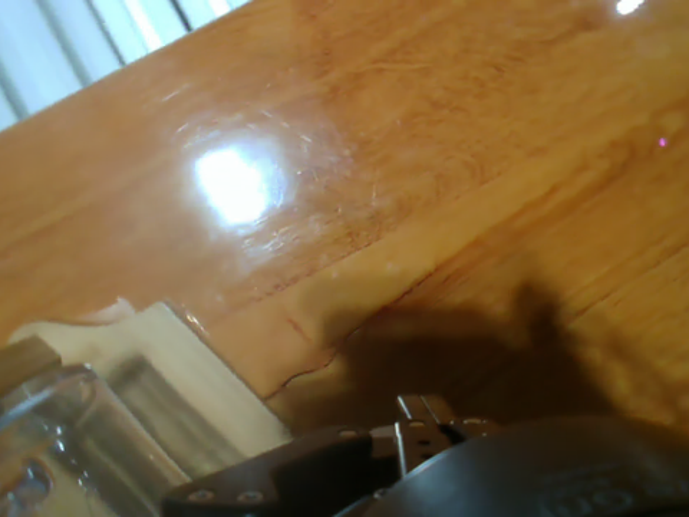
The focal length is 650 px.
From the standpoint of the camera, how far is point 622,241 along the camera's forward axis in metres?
0.422

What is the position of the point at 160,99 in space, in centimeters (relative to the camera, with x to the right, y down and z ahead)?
(-11.3, -9.7, 39.4)

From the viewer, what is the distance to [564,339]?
421 mm

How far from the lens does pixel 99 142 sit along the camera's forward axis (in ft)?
1.286

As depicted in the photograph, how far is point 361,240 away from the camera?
408 mm

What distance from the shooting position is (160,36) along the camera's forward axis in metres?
0.396

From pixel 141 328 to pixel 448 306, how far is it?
0.191 m

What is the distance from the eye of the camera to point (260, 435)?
399mm

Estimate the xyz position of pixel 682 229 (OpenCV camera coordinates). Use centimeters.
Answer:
(21.4, -1.9, 42.5)

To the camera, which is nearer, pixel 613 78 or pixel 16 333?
pixel 16 333

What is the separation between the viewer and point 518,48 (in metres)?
0.412

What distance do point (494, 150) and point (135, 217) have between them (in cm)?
22.7

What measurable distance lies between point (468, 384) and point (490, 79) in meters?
0.191

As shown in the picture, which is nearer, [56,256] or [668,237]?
[56,256]

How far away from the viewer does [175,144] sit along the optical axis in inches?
15.58

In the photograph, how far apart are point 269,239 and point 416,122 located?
117 mm

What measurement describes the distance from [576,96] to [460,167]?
85 millimetres

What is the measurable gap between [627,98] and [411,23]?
5.67 inches

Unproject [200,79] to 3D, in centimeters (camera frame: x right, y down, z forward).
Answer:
(-8.9, -11.0, 39.6)

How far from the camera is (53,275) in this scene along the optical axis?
0.392 meters

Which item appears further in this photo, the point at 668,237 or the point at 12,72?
the point at 668,237
